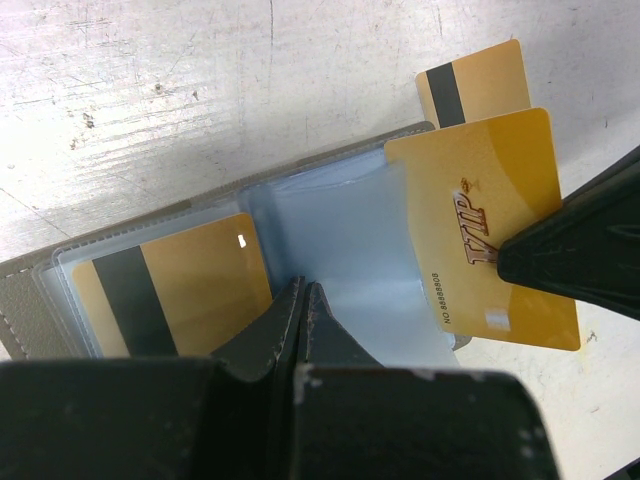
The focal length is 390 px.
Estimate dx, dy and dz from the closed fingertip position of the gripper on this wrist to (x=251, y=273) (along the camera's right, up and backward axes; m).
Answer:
(-0.017, 0.008, 0.019)

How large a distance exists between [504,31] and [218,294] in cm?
15.8

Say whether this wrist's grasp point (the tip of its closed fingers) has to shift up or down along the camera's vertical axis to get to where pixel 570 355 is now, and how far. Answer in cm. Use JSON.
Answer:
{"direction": "down", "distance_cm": 4.4}

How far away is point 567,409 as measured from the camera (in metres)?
0.224

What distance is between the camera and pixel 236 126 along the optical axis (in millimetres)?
136

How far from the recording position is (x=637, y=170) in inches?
3.73

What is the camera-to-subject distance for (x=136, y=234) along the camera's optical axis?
0.375 ft

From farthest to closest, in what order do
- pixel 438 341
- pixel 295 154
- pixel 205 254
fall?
pixel 438 341 > pixel 295 154 > pixel 205 254

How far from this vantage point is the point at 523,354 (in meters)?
0.204

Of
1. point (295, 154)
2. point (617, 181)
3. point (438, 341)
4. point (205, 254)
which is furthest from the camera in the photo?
point (438, 341)

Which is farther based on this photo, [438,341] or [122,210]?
[438,341]

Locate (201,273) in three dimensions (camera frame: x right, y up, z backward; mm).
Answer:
(-36, -9, -123)

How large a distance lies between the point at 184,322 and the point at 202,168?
0.171 ft

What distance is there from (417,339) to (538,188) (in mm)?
80

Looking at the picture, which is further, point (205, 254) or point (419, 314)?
point (419, 314)

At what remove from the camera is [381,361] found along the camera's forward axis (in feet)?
0.548

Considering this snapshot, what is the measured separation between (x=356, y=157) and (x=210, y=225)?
0.059 m

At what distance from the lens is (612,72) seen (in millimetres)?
187

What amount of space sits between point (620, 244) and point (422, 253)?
6.5cm

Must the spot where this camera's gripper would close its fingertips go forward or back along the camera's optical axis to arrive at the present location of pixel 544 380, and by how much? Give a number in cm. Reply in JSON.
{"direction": "forward", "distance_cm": 6.3}

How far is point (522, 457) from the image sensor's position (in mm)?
29

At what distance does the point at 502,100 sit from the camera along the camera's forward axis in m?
0.170

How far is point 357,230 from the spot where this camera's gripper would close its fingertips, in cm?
3.0

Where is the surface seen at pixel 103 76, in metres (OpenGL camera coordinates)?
(-0.067, 0.052, -0.121)

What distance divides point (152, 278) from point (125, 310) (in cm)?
1.2

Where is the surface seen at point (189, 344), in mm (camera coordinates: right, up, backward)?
(-41, -32, -124)

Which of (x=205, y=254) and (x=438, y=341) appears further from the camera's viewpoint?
(x=438, y=341)
